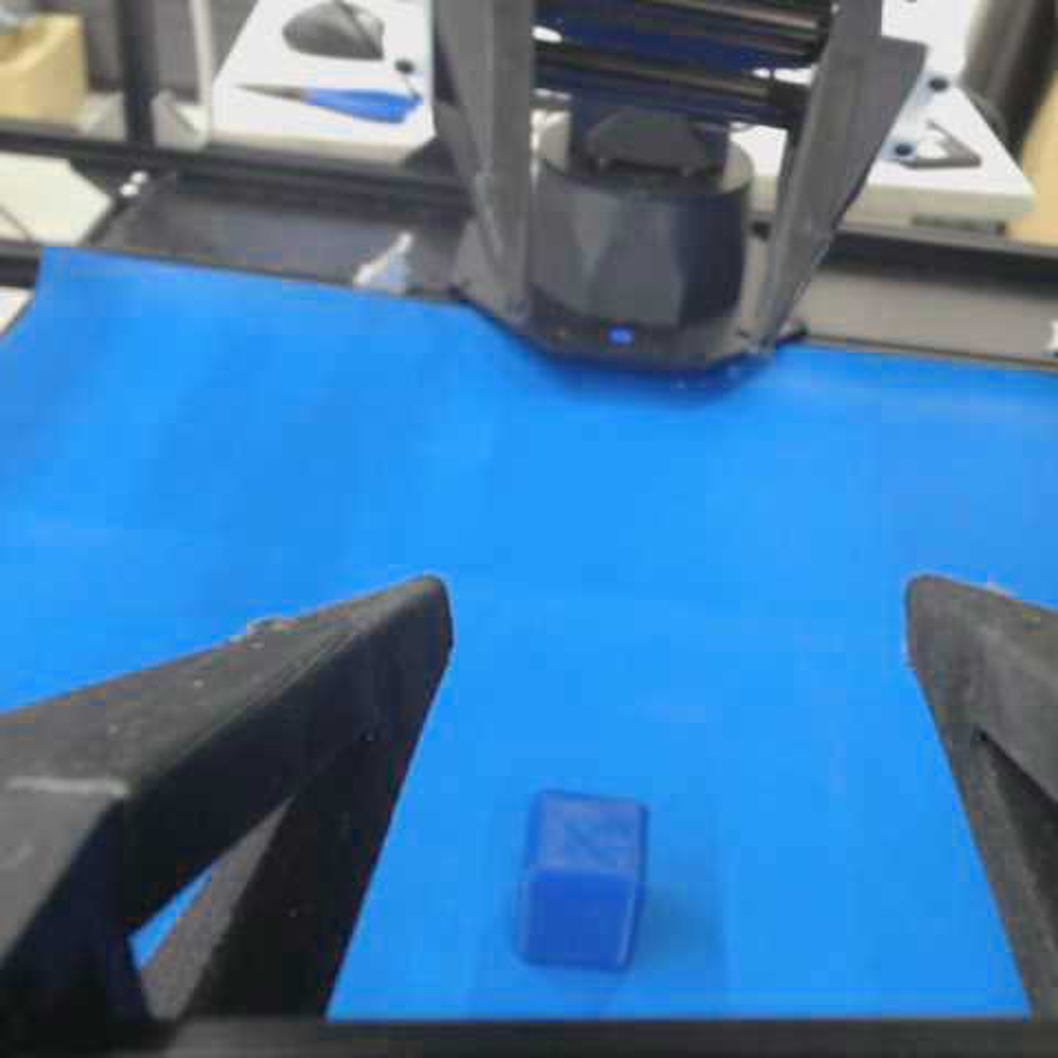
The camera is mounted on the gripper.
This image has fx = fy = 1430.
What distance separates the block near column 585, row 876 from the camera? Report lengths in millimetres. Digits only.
439
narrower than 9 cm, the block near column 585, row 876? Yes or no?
Yes.
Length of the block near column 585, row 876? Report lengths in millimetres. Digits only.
55
